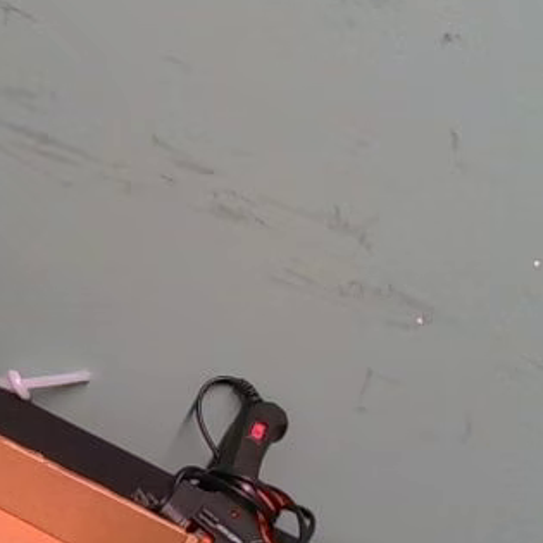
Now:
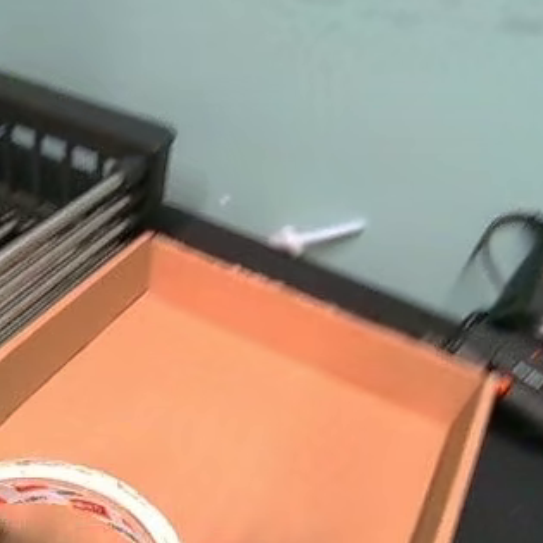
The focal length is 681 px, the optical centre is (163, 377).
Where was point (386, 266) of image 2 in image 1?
[110, 418]
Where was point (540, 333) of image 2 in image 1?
[241, 493]
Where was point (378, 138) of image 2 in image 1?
[104, 294]
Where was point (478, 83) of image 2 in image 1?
[192, 257]
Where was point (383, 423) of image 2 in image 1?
out of view
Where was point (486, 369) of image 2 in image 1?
[189, 527]
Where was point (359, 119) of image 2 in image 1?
[87, 274]
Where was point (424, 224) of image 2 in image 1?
[146, 381]
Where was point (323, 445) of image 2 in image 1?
out of view
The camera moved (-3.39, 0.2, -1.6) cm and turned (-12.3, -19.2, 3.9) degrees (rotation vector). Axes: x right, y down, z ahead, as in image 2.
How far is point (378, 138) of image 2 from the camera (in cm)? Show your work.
Match in image 1: (104, 294)
Lens distortion: small
Without the rotation = (104, 294) rotated by (12.3, 19.2, -3.9) degrees = (328, 130)
Shift in x = 328 − 378 = -50 px
Pixels from centre = 328 − 163 = 165 px
Depth = (focal length × move right − pixels from centre × move ahead) / shift = (681 × (-3.39) − 165 × (-1.6)) / (-50) = (-2308.59 − (-264)) / (-50) = -2044.59 / (-50) = 40.9 cm
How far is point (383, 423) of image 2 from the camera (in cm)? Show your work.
Match in image 1: out of view, so can't triangulate
Depth by eye ≈ 35.3 cm
